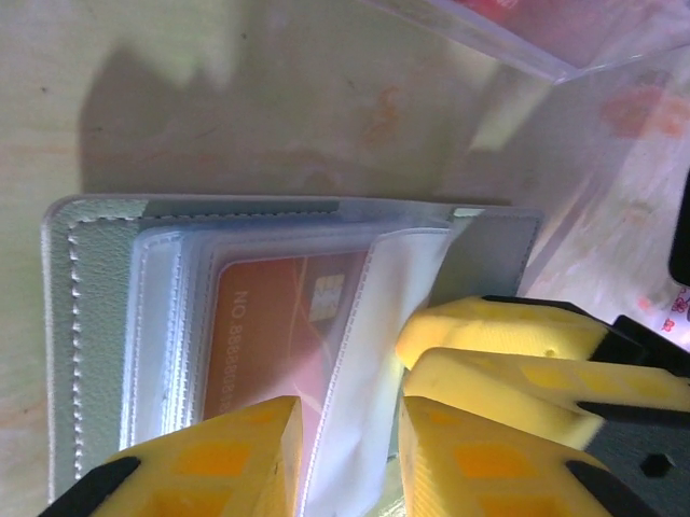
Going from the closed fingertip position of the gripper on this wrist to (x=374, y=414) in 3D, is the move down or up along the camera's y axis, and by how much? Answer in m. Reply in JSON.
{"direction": "down", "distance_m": 0.021}

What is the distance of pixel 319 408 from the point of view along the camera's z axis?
0.11 metres

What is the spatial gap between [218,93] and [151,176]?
0.062 feet

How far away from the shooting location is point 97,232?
71 mm

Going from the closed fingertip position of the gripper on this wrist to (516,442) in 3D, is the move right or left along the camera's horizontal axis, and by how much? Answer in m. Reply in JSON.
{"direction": "right", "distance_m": 0.027}

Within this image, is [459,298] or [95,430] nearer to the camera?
[95,430]

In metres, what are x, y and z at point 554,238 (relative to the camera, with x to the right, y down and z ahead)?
(0.099, -0.009, 0.199)

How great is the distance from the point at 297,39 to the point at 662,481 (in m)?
0.12

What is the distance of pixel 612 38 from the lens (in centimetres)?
15.9

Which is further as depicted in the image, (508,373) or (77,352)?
(508,373)

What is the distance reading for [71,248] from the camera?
7.0 cm

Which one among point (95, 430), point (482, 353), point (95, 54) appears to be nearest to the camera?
point (95, 54)

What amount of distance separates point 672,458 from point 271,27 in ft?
0.38

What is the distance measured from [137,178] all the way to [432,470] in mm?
67

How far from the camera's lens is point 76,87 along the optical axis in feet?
0.20

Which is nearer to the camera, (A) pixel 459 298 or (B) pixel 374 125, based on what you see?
(B) pixel 374 125

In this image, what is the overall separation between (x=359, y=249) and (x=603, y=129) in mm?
153

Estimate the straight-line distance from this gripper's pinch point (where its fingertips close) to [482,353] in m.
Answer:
0.04

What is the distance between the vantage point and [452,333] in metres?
0.13

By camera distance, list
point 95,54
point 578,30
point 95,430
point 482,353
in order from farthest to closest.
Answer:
1. point 578,30
2. point 482,353
3. point 95,430
4. point 95,54

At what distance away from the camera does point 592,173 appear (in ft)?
0.65

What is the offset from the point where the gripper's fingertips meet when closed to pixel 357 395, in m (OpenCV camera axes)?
(0.003, 0.011, 0.029)

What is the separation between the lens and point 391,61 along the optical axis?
0.321 ft

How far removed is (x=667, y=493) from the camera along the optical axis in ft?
0.28

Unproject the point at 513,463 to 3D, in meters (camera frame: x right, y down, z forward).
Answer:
(0.026, 0.031, 0.064)

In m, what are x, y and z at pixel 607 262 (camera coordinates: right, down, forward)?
(0.168, 0.003, 0.270)

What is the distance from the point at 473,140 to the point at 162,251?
9.6cm
